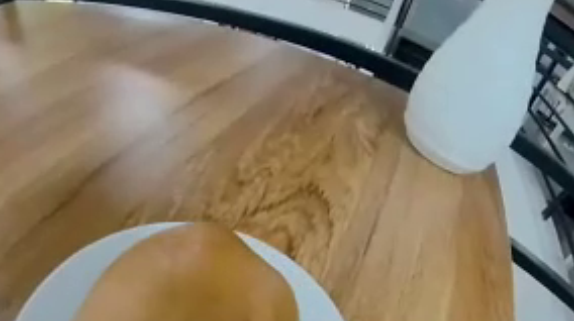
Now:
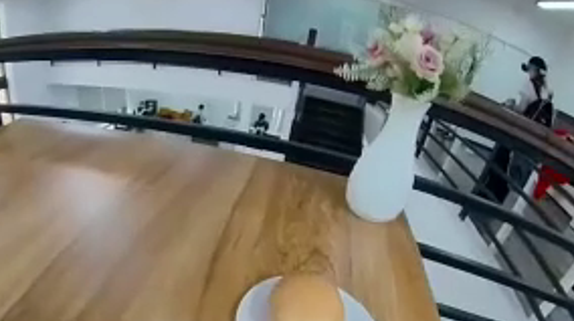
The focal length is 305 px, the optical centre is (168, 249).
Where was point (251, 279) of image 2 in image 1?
[138, 213]
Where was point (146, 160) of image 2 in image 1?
[114, 34]
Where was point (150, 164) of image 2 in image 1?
[115, 39]
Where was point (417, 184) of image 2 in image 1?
[515, 142]
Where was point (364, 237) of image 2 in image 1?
[418, 186]
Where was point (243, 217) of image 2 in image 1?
[201, 110]
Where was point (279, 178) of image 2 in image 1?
[302, 72]
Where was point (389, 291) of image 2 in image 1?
[431, 306]
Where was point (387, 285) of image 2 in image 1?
[432, 291]
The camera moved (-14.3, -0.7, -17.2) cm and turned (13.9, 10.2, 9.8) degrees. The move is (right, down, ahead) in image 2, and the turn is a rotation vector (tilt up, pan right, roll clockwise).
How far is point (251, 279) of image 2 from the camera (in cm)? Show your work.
Same point in image 1: (138, 213)
Lens distortion: small
Without the rotation = (138, 213) rotated by (-13.9, -10.2, -9.8) degrees = (82, 298)
Shift in x = 82 - 251 = -169 px
Pixels from centre = 82 - 168 = -86 px
Depth = (focal length * move right - pixels from centre * move ahead) / shift = (305 * (-14.3) - (-86) * (-17.2)) / (-169) = (-4361.5 - 1479.2) / (-169) = -5840.7 / (-169) = 34.6 cm
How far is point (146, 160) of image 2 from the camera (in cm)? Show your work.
Same point in image 1: (114, 34)
Lens distortion: too large to triangulate
Depth ~ 57.7 cm
